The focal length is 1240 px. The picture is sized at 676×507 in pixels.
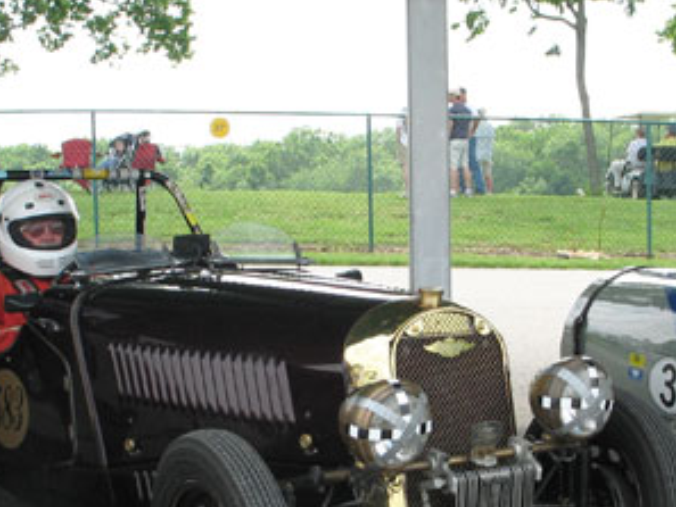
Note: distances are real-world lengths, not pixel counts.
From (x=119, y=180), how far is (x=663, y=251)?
12630mm

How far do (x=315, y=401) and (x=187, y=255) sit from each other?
4.97 feet

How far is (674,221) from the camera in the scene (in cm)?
1741

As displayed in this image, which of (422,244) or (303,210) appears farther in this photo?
(303,210)

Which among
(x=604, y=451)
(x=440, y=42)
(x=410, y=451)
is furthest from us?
(x=440, y=42)

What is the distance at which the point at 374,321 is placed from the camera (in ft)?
11.7

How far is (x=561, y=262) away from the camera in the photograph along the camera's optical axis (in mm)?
15919

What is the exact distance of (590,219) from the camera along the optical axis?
18498 mm

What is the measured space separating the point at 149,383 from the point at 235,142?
12.5 meters

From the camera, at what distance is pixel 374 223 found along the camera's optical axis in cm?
1703

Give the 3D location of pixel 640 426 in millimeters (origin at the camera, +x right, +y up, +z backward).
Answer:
(900, -513, -3642)

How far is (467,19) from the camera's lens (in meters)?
27.6

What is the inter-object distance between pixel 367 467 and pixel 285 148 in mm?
13787

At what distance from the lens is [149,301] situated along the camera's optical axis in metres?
4.35

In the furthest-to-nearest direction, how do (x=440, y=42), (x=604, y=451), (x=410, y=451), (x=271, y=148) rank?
(x=271, y=148), (x=440, y=42), (x=604, y=451), (x=410, y=451)

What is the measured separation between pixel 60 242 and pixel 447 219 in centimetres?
247

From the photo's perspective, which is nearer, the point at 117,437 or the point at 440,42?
the point at 117,437

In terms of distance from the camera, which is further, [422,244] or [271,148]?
[271,148]

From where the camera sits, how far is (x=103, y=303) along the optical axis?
175 inches

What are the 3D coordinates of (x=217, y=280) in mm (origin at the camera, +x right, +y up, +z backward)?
(-429, -99, -4460)

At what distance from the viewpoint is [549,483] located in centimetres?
376

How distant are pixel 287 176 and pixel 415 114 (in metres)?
10.5

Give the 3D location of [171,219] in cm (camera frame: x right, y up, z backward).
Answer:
(-203, 41, -1541)
